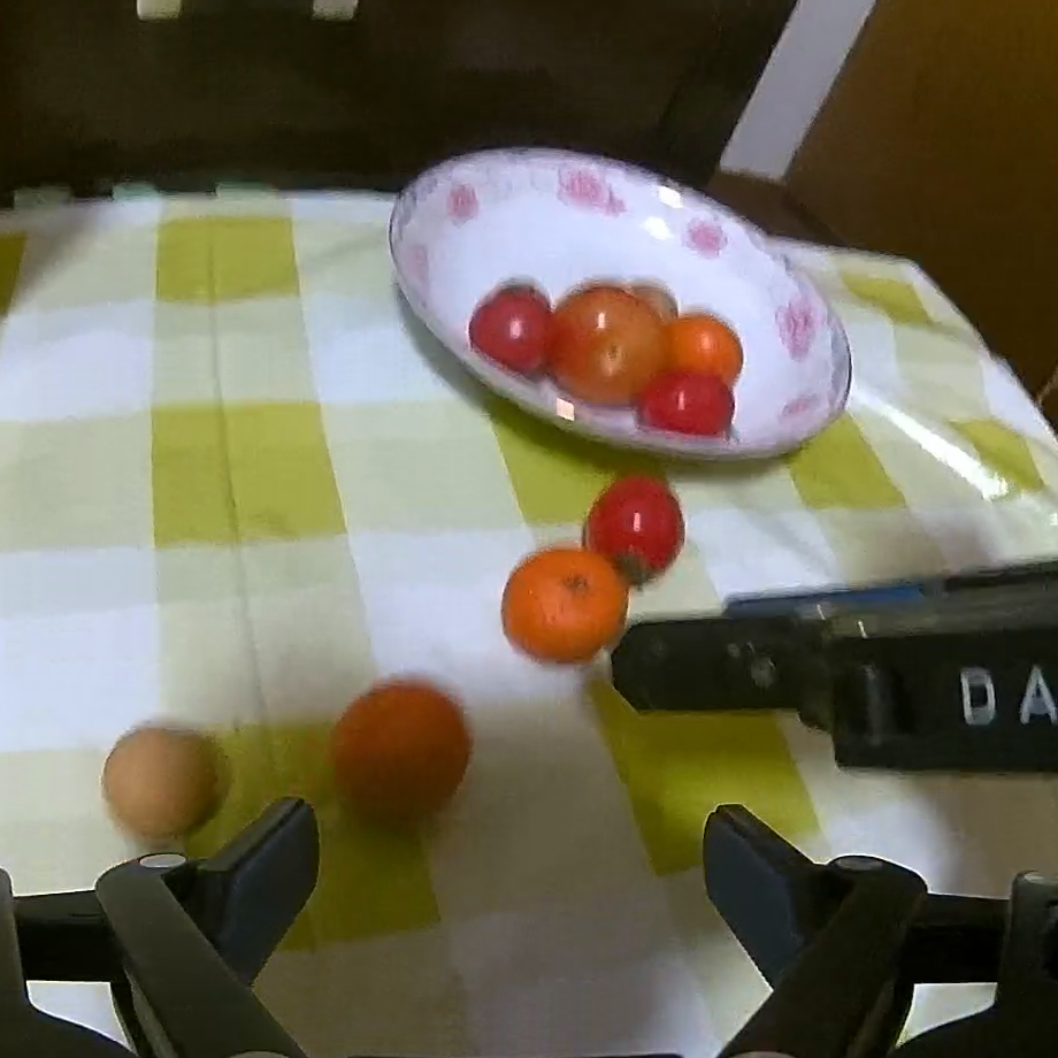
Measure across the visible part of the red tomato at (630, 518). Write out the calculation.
Actual size ~ 2.9 cm
Edges: (601, 495), (676, 555)
Size in the image = sqrt((676 - 601)**2 + (555 - 495)**2) = 96 px
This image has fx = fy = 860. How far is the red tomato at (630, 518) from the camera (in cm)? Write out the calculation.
Distance from the camera = focal length * actual size / size in the image = 860 * 2.9 / 96 = 26.0 cm
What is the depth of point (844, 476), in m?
0.326
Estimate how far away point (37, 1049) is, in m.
0.059
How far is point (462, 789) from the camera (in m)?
0.212
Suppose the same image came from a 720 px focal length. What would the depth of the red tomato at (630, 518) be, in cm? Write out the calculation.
Distance from the camera = focal length * actual size / size in the image = 720 * 2.9 / 96 = 21.8 cm
